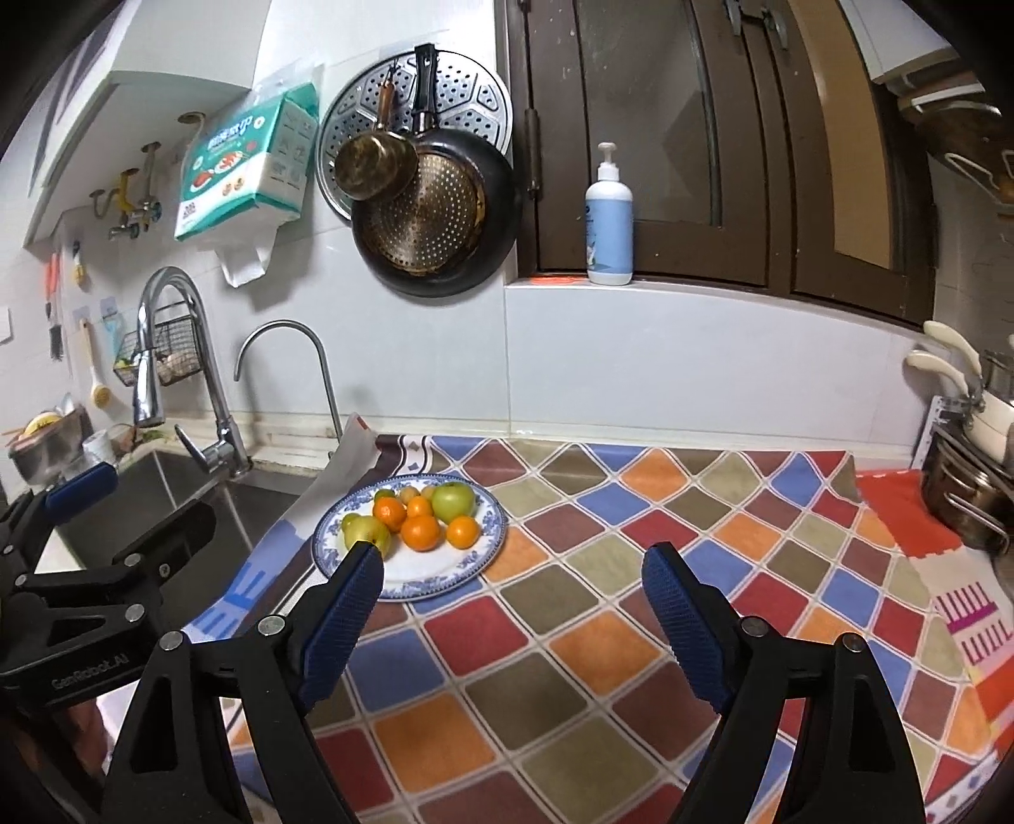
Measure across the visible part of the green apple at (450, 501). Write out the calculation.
Physical size: about 4.9 cm
Endpoints: (432, 508), (474, 493)
Size in pixels = sqrt((474 - 432)^2 + (508 - 493)^2) = 45 px
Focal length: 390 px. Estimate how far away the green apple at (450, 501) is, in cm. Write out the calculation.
Depth = focal length * physical size / size in pixels = 390 * 4.9 / 45 = 42.5 cm
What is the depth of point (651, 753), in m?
0.189
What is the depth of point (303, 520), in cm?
43.6
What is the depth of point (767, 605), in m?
0.292
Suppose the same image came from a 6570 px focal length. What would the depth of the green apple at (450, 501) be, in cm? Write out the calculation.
Depth = focal length * physical size / size in pixels = 6570 * 4.9 / 45 = 715.4 cm
